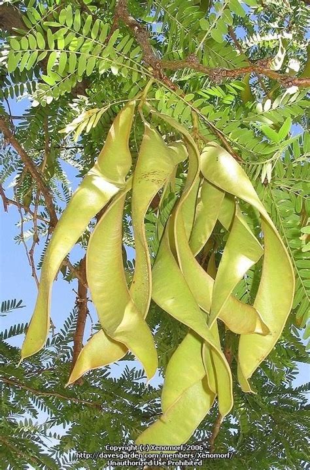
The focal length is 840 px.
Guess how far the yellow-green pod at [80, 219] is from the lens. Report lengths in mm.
869
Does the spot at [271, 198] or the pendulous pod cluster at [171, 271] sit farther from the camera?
spot at [271, 198]
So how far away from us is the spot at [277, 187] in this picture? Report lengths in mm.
1048
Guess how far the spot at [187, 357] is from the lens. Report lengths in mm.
953
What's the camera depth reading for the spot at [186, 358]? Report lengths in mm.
952
